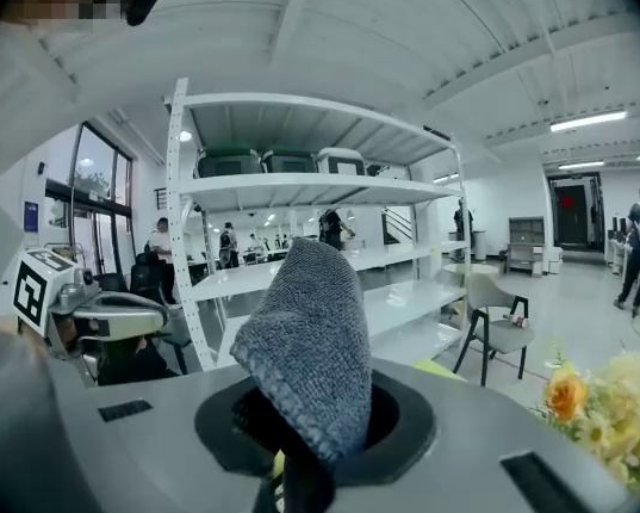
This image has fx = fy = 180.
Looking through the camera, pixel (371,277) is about 411 centimeters away.
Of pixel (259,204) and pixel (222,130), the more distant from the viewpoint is pixel (259,204).
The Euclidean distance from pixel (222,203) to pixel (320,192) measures 58 centimeters.
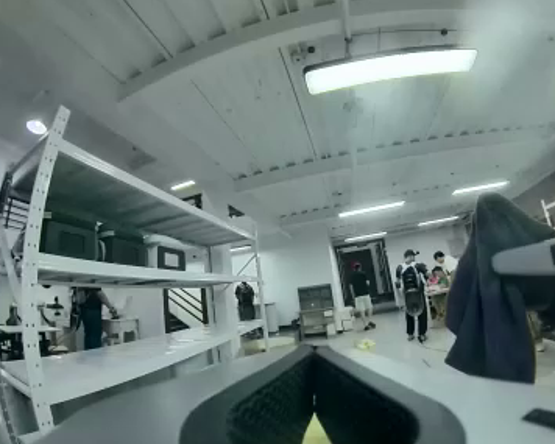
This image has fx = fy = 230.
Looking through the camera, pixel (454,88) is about 180 centimeters away.
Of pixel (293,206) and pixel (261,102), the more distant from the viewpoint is pixel (293,206).
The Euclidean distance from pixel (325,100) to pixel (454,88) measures 134 centimeters.
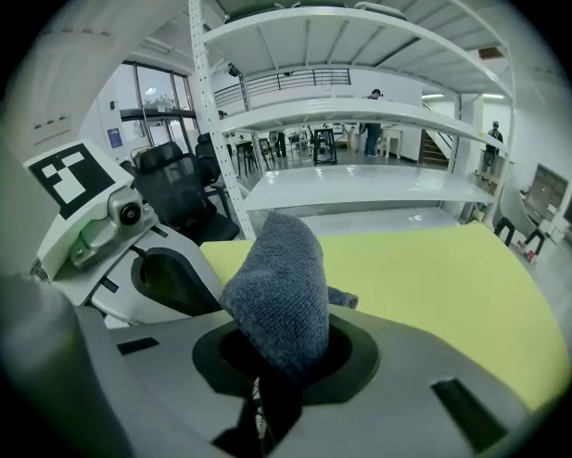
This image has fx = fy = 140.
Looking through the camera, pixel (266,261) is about 7 centimeters away.
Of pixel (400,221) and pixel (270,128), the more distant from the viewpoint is pixel (400,221).
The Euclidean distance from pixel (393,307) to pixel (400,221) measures 135 centimeters.
